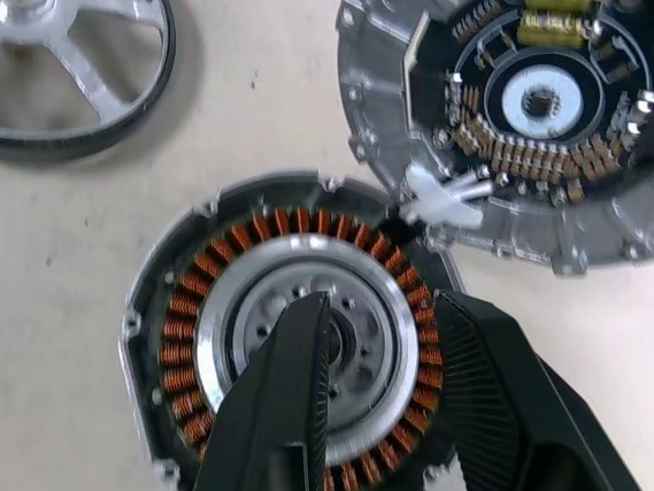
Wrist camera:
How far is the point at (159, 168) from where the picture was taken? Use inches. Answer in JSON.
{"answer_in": 6}

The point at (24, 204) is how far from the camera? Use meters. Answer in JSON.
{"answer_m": 0.13}

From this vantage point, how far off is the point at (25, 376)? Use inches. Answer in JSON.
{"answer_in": 5}

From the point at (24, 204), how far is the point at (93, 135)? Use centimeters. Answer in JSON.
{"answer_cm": 3}

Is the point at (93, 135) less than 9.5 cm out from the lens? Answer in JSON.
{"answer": false}

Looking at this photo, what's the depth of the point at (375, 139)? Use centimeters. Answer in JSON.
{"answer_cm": 12}

